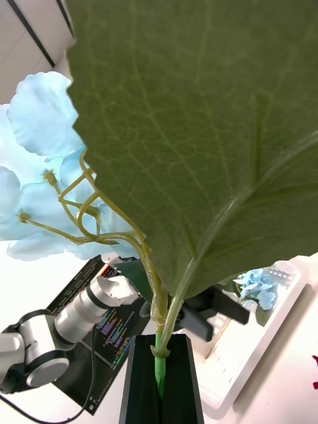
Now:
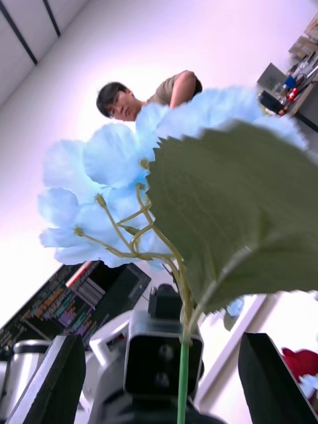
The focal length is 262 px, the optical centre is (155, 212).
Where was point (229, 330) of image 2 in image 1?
[263, 325]
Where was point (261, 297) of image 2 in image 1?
[297, 289]
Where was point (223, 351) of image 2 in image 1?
[257, 348]
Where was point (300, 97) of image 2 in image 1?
out of view
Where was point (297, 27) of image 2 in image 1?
out of view
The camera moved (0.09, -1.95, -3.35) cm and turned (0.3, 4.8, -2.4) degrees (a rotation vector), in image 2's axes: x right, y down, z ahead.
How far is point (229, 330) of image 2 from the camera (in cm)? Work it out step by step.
In image 1: (263, 325)
Lens distortion: small
With the camera's turn undone = (263, 325) rotated by (-0.3, -4.8, 2.4) degrees = (234, 327)
Disparity in x = 234 - 229 = 5 px, too small to triangulate
Depth ~ 64.1 cm
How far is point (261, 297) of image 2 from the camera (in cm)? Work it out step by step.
In image 1: (297, 289)
Lens distortion: small
With the camera's turn undone = (297, 289) rotated by (-0.3, -4.8, 2.4) degrees = (267, 293)
Disparity in x = 267 - 261 = 6 px, too small to triangulate
Depth ~ 58.1 cm
